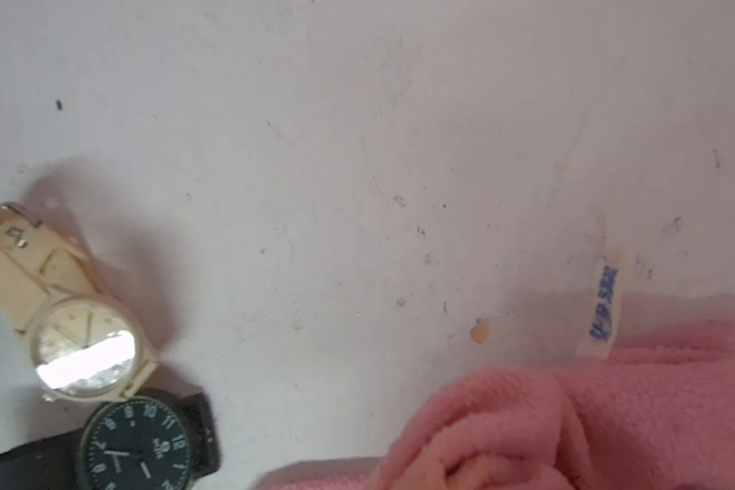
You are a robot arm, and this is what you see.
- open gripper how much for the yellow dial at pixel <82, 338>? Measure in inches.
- 1.2 inches
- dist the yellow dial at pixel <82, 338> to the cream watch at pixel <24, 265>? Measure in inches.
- 1.1 inches
